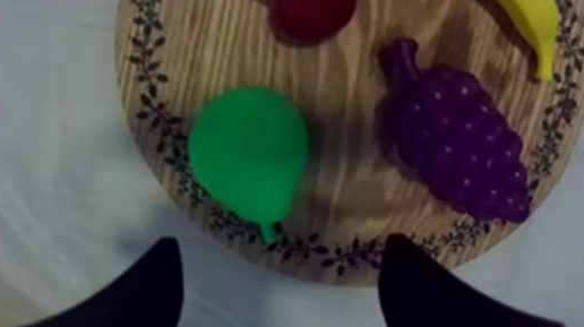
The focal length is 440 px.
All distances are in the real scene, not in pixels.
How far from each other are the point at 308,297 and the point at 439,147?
15.0 centimetres

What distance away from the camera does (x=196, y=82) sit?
27.2 centimetres

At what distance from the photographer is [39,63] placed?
277mm

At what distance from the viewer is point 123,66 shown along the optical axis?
264 millimetres

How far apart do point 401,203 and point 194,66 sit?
16.4 cm

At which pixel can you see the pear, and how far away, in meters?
[249, 156], 0.231 meters

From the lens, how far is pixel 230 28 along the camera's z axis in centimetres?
26.8

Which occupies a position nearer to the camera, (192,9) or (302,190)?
(192,9)

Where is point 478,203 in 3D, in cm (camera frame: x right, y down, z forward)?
(11.3, 2.4, 24.9)

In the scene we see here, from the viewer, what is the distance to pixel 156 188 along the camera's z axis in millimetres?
296

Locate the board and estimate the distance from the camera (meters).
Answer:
[179, 62], 0.268 meters

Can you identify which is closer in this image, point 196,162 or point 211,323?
point 196,162

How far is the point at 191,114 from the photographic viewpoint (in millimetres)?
276

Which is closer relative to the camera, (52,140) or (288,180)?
(288,180)

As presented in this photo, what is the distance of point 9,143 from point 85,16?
0.119m

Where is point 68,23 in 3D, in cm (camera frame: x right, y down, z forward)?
(-15.8, -10.1, 27.0)

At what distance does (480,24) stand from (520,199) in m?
0.117

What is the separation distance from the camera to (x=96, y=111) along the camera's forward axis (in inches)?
11.21

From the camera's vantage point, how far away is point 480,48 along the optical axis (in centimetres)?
26.6
